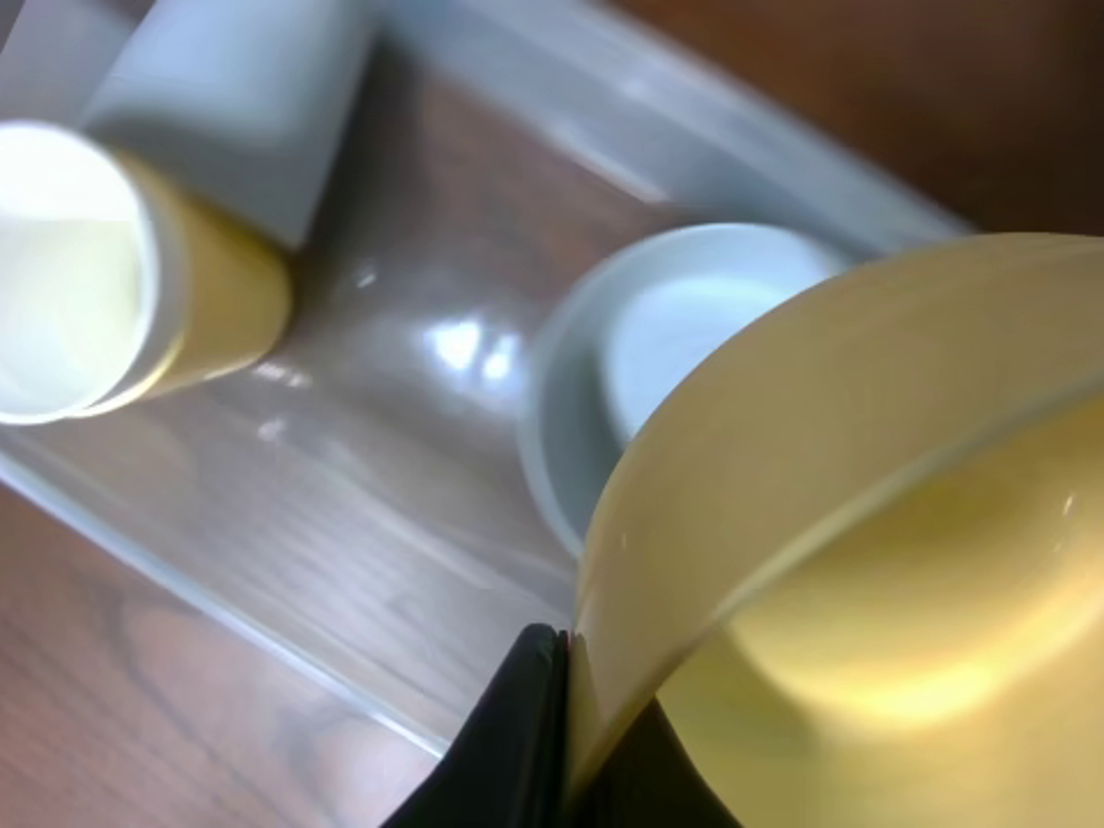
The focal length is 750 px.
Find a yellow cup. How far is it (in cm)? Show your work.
Position in the image: (88, 295)
Edges: (34, 123), (124, 404)
Apparent size = √((124 - 34)² + (404 - 123)²) = 295 px
Physical size ≈ 7.3 cm
Distance = focal length · physical size / apparent size = 750 · 7.3 / 295 = 18.6 cm
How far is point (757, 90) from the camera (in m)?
0.27
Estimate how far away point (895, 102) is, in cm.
26.6
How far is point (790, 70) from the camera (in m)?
0.27
